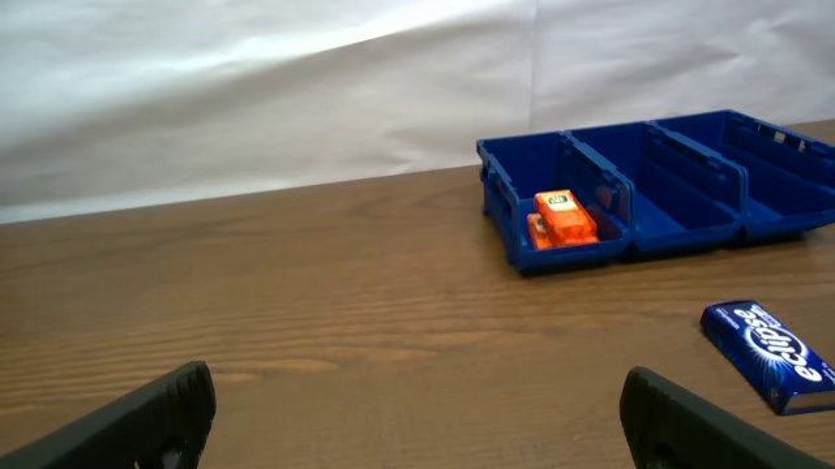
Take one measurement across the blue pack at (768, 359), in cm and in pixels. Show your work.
Physical span ≈ 4.2 cm
Endpoints: (749, 379), (793, 335)
Apparent span = √((793 − 749)² + (379 − 335)²) = 62 px
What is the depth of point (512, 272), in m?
0.398
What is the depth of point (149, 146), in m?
0.579
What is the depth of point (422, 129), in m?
0.584
